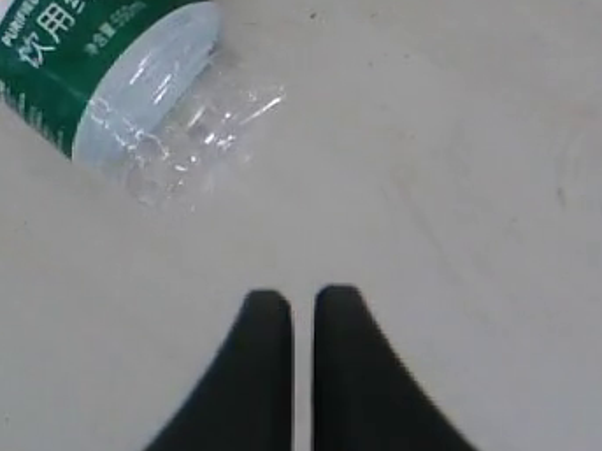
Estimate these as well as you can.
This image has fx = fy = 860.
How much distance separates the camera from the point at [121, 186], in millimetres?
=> 299 mm.
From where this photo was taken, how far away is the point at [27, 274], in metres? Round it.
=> I'd estimate 0.31 m.
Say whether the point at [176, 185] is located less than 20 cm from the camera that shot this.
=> no
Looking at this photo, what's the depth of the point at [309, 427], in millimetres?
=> The point at [309, 427] sits about 99 mm away.
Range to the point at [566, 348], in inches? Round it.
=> That's 11 in.
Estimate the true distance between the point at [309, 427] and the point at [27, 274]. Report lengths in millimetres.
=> My estimate is 228 mm.
